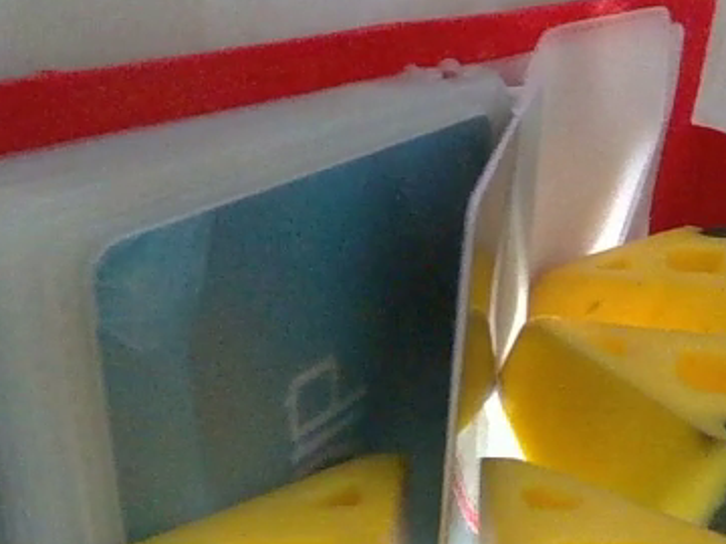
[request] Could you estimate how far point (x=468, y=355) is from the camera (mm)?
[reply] 104
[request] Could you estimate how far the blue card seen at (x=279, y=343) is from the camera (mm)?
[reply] 79
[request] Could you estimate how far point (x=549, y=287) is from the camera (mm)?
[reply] 133
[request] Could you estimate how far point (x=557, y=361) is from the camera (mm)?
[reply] 112
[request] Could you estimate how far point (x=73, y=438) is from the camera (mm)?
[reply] 67
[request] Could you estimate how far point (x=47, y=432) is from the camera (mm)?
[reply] 66
